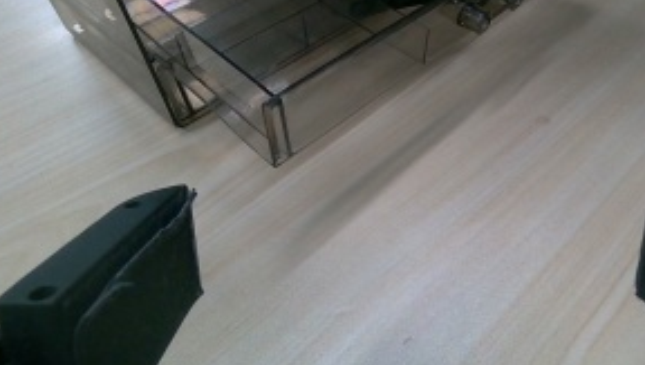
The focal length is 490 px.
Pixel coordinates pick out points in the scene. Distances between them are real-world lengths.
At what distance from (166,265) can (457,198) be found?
0.446ft

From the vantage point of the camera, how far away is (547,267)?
0.168 m

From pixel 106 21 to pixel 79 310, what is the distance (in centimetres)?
18.3

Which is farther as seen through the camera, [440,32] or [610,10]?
[610,10]

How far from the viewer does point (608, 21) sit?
257 mm

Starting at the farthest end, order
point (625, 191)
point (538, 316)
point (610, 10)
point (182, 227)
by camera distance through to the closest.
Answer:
point (610, 10) → point (625, 191) → point (538, 316) → point (182, 227)

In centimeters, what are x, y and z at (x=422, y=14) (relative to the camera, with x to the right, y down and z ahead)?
(3.7, -6.3, 17.8)

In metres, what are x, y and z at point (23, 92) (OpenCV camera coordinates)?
(-0.154, -0.047, 0.266)

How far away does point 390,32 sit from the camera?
6.72 inches

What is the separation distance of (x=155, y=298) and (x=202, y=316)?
0.099 metres

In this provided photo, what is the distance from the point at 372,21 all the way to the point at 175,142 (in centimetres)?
12.4

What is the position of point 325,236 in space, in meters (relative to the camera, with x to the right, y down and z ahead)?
(0.002, 0.021, 0.188)

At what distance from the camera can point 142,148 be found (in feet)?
0.756

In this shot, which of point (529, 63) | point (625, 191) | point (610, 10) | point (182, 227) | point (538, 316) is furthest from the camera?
point (610, 10)

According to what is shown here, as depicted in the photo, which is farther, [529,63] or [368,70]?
[529,63]

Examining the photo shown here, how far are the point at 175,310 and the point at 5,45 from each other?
28.1 cm

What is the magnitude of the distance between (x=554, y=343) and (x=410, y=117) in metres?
0.116

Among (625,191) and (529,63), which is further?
(529,63)

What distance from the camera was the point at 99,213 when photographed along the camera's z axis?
0.208 metres

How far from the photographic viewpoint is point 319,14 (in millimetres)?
254

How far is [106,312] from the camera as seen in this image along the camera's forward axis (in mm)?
68

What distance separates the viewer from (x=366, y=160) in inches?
8.30

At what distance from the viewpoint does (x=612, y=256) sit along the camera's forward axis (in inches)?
6.55
